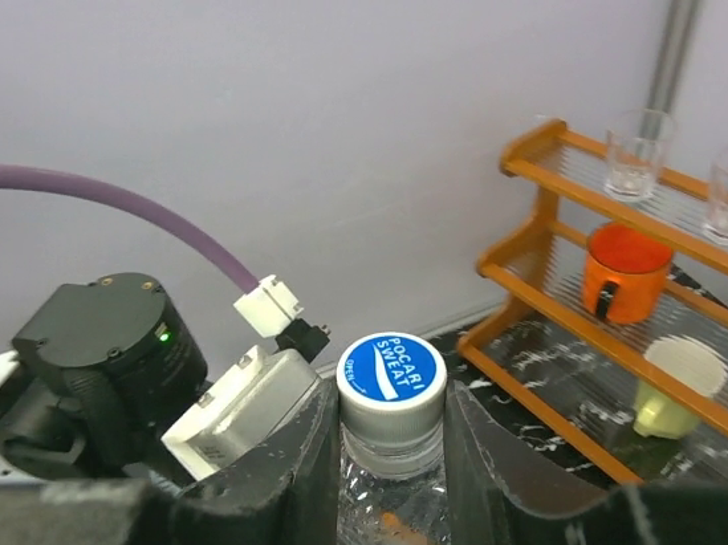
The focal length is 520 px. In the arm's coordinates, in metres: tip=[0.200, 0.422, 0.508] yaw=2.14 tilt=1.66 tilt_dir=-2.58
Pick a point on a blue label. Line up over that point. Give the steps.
Blue label: at (387, 367)
Spot straight below the gripper: (394, 391)
Offset right in the image ~ 0.001 m
Offset up in the image ~ -0.004 m
Image right, in the arm's axes = (cos(yaw), sin(yaw)) = (cos(2.14), sin(2.14)) = (-0.539, 0.842)
Image up, in the arm's axes = (-sin(yaw), cos(yaw)) = (-0.842, -0.539)
Move = offset right * image right + offset up * image up = 0.001 * (-0.539, 0.842) + (-0.004) * (-0.842, -0.539) = (0.003, 0.003) m
New position = tip + move = (0.200, 0.422) + (0.003, 0.003) = (0.203, 0.425) m
Length of the move = sqrt(0.003**2 + 0.003**2) = 0.004 m
Lined up before moving (within 0.02 m)? 0.004 < 0.02, so yes
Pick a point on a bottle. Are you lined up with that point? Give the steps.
Bottle: at (393, 536)
Spot straight below the gripper: (394, 391)
Offset right in the image ~ -0.006 m
Offset up in the image ~ -0.024 m
Image right, in the arm's axes = (cos(yaw), sin(yaw)) = (cos(2.14), sin(2.14)) = (-0.539, 0.842)
Image up, in the arm's axes = (-sin(yaw), cos(yaw)) = (-0.842, -0.539)
Move = offset right * image right + offset up * image up = -0.006 * (-0.539, 0.842) + (-0.024) * (-0.842, -0.539) = (0.023, 0.008) m
New position = tip + move = (0.200, 0.422) + (0.023, 0.008) = (0.223, 0.430) m
Length of the move = sqrt(0.023**2 + 0.008**2) = 0.024 m
Lined up (within 0.02 m)? 0.024 >= 0.02, so no
